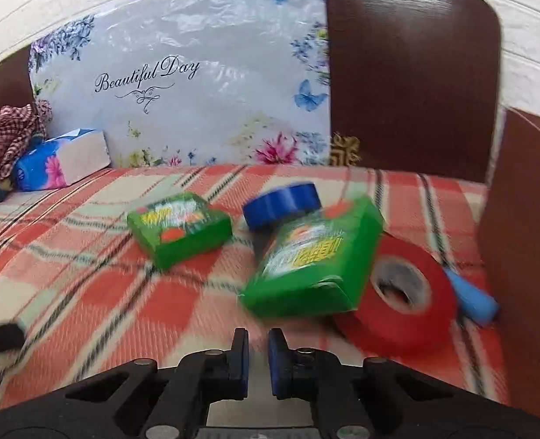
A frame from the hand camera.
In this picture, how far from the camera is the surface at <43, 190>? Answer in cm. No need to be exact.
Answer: 39 cm
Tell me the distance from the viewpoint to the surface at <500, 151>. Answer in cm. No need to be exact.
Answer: 18 cm
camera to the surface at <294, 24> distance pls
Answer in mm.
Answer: 317 mm
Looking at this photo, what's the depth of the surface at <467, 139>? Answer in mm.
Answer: 323 mm
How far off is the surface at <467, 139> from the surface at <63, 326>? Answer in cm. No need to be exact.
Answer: 42 cm
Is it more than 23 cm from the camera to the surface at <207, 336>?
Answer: nope
